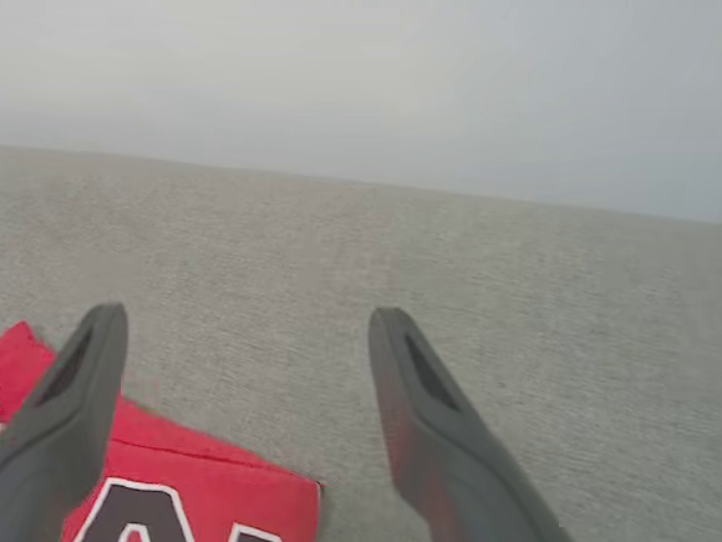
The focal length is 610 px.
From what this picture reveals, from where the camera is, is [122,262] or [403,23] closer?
[122,262]

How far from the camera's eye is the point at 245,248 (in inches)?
14.02

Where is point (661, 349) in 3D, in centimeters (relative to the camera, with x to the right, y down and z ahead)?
(12.9, 3.4, 30.2)

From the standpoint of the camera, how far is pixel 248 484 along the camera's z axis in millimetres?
234

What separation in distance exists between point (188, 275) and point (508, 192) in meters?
0.334

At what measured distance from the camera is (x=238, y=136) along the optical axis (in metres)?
0.589

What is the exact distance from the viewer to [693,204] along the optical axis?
0.552 meters

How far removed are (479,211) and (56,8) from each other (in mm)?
432

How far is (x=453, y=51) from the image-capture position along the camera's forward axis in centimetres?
49.2

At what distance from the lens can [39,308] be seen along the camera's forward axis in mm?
327

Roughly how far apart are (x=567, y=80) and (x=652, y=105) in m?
0.064

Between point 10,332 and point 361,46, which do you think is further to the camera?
point 361,46

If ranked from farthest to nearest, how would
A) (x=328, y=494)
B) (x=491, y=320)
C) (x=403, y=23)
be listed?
(x=403, y=23), (x=491, y=320), (x=328, y=494)

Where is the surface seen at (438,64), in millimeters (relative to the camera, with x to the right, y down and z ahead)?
(61, -166, 501)

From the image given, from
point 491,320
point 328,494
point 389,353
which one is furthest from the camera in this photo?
point 491,320

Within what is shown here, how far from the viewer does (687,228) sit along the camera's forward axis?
1.198 ft

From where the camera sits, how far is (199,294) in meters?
0.328

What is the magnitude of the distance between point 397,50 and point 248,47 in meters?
0.130

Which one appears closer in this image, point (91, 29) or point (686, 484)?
point (686, 484)

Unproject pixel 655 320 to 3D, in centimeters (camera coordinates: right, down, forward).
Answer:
(13.2, 2.2, 31.4)

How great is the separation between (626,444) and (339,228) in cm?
17.6

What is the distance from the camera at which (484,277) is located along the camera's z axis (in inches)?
13.22

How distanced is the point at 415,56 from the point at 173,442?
36.5cm
